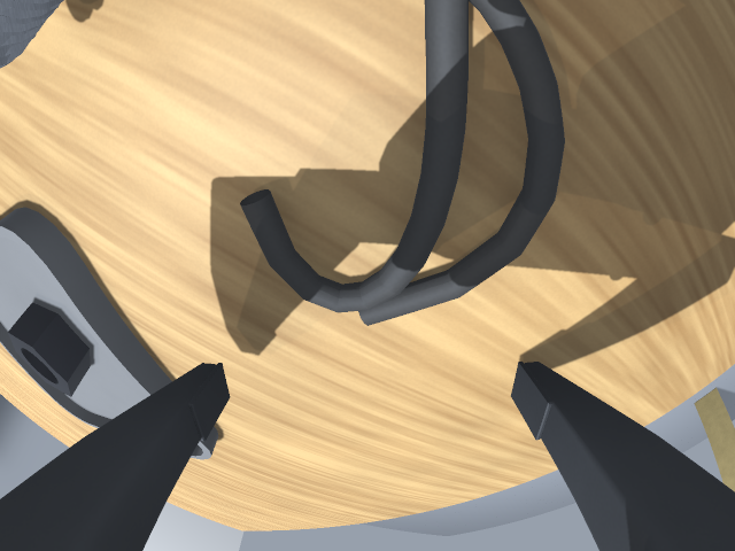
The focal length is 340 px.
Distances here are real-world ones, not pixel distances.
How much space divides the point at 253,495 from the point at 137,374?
207 millimetres

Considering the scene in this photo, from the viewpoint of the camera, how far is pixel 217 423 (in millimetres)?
144

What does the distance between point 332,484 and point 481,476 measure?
0.09m

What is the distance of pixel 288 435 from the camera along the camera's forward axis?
0.14m

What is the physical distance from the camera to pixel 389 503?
202mm

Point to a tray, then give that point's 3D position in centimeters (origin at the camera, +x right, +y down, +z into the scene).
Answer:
[92,309], at (-9.3, 1.1, 8.9)

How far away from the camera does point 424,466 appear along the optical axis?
5.84 inches

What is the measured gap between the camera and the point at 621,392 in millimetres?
100

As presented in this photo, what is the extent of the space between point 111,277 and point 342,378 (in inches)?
3.25

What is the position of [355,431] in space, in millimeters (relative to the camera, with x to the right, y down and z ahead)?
(-5, 63, 128)

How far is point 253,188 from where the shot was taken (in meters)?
0.07

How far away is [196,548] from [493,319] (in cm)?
181.4

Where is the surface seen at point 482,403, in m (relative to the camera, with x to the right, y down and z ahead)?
(0.040, 0.044, 0.107)

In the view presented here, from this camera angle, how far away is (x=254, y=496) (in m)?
0.25

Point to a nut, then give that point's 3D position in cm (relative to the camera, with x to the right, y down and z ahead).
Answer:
(51, 348), at (-13.3, 3.1, 9.7)

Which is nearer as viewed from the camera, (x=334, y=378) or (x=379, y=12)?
(x=379, y=12)

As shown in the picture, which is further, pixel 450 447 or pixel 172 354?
pixel 450 447

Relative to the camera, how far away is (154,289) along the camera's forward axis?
0.293 feet
